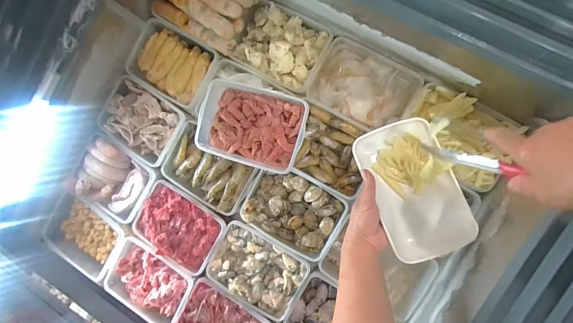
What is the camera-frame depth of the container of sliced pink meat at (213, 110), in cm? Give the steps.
Opposite edges: (199, 111), (303, 139)
True span across the line of sight ~ 19.5 cm
Span in pixels = sqrt((303 - 199)**2 + (139 - 111)**2) = 108 px
Focal length ~ 310 px
Depth = focal length * true span / span in pixels = 310 * 19.5 / 108 = 56.0 cm
